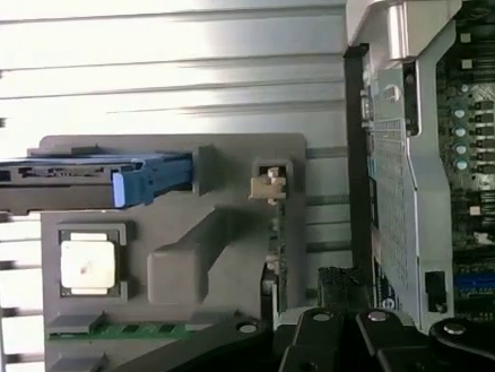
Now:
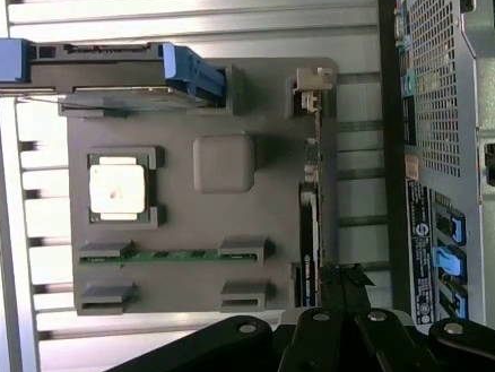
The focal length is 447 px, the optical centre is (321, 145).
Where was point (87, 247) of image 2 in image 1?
[58, 320]
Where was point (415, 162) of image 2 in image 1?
[378, 246]
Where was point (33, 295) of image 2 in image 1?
[5, 365]
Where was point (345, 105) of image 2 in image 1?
[313, 180]
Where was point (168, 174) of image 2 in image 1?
[140, 247]
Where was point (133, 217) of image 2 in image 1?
[104, 292]
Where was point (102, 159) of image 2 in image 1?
[73, 236]
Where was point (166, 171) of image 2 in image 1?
[138, 244]
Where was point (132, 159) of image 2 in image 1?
[103, 236]
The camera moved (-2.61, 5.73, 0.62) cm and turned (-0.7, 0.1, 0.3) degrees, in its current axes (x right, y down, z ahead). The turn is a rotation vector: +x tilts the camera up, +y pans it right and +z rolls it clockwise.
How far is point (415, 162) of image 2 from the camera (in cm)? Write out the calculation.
Match in image 1: (378, 246)
Lens distortion: small
Without the rotation = (378, 246) rotated by (0.7, -0.1, -0.3) degrees = (378, 240)
Disparity in y = 240 - 162 = 78 px
Pixels from centre = 240 - 145 = 95 px
Depth = (focal length * move down - pixels from centre * move ahead) / disparity = (447 * 5.73 - 95 * 0.62) / 78 = (2561.31 - 58.9) / 78 = 2502.41 / 78 = 32.1 cm
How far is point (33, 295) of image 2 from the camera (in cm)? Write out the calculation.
Match in image 1: (5, 365)
Lens distortion: small
Without the rotation = (5, 365) rotated by (0.7, -0.1, -0.3) degrees = (7, 360)
Disparity in y = 360 - 295 = 65 px
Pixels from centre = 360 - 145 = 215 px
Depth = (focal length * move down - pixels from centre * move ahead) / disparity = (447 * 5.73 - 215 * 0.62) / 65 = (2561.31 - 133.3) / 65 = 2428.01 / 65 = 37.4 cm
